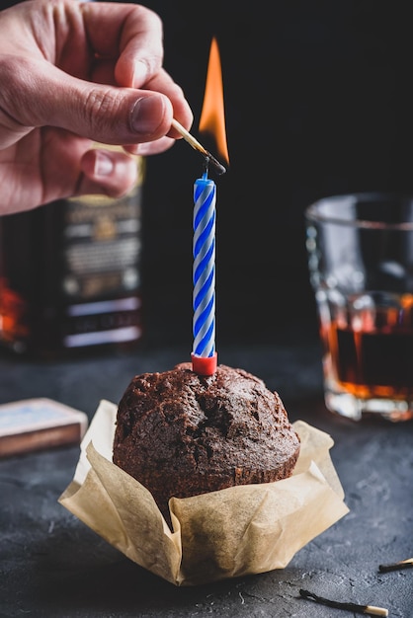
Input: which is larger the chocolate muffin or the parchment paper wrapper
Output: The parchment paper wrapper.
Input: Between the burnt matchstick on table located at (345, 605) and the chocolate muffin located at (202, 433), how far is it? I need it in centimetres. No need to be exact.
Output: 7 centimetres.
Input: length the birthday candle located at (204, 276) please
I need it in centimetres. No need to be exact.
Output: 7 centimetres.
